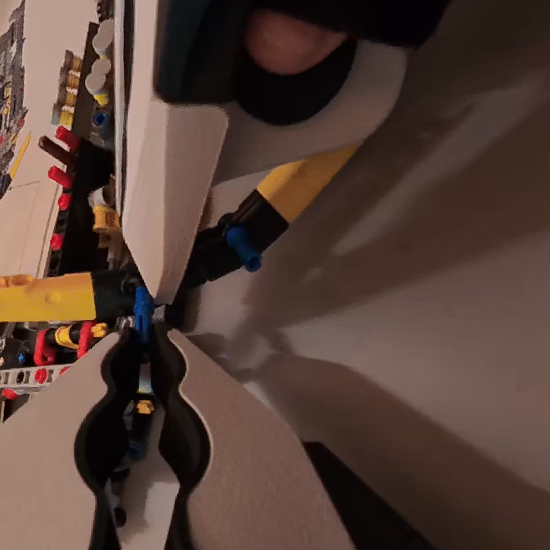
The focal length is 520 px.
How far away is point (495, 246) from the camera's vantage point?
0.141 m

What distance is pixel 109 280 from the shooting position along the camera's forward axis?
0.146 meters

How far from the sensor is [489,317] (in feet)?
0.441

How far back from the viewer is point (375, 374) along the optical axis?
141mm

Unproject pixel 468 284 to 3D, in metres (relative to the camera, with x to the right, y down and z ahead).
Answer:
(0.043, 0.005, 0.140)

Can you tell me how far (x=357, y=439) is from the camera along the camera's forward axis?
0.137 m

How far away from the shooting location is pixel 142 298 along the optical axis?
0.144 metres

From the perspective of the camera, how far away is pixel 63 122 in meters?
0.212

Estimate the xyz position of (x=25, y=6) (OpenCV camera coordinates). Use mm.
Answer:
(-167, -170, 359)

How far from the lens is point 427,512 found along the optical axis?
12.1cm
